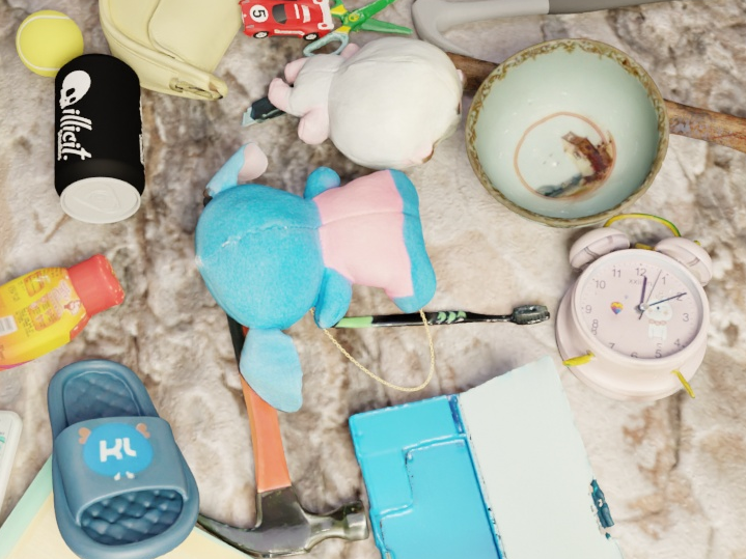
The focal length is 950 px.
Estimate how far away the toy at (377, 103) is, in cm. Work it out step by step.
Edge pixels: (267, 95), (462, 95)
Physical size ≈ 17.7 cm
Size in the image = 462 - 267 = 195 px
Depth = focal length · physical size / size in the image = 950 · 17.7 / 195 = 86.2 cm
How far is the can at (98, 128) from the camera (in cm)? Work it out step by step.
Edge pixels: (100, 53), (98, 223)
Physical size ≈ 15.7 cm
Size in the image = √((100 - 98)² + (223 - 53)²) = 170 px
Depth = focal length · physical size / size in the image = 950 · 15.7 / 170 = 87.7 cm
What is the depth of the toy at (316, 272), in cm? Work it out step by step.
Edge pixels: (263, 153), (265, 402)
Physical size ≈ 19.9 cm
Size in the image = √((265 - 263)² + (402 - 153)²) = 249 px
Depth = focal length · physical size / size in the image = 950 · 19.9 / 249 = 75.9 cm
